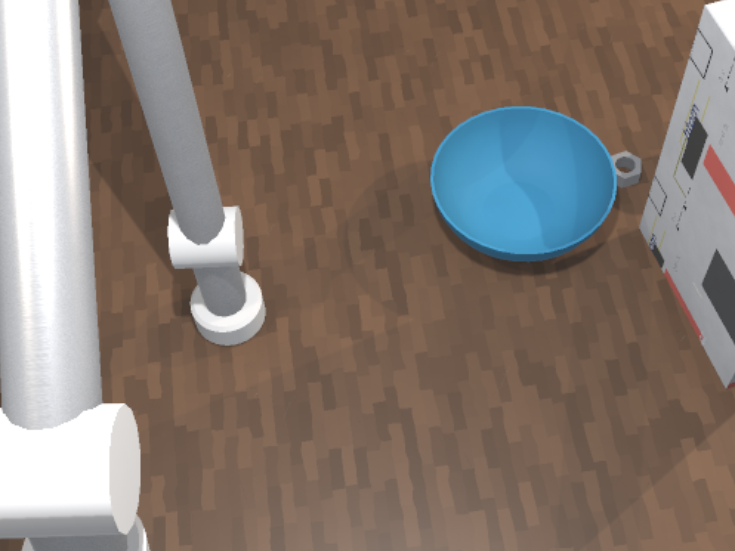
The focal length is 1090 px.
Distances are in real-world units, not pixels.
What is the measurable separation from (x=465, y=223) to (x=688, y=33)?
379 millimetres

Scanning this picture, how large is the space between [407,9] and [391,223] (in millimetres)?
311

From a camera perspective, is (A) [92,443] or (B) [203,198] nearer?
(A) [92,443]

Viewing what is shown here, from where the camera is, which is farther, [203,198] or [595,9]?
[595,9]

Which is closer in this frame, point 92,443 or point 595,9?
point 92,443

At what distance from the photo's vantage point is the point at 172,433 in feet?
3.368

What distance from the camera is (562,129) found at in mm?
1138

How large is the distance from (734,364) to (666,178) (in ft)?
0.597

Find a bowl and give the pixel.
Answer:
(522,183)

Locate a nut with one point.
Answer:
[630,164]

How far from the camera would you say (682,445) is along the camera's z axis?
998 millimetres

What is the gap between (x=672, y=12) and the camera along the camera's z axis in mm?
1282

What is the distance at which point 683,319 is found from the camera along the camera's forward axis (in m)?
1.067

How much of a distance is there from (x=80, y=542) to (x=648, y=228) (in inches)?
30.38

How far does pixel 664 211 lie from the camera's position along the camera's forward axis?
1.050m

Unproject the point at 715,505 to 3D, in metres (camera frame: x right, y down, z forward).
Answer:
(0.306, 0.203, 0.967)

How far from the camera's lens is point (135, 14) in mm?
730

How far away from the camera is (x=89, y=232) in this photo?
464 millimetres

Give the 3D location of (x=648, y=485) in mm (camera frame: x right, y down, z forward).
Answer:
(251, 188, 980)
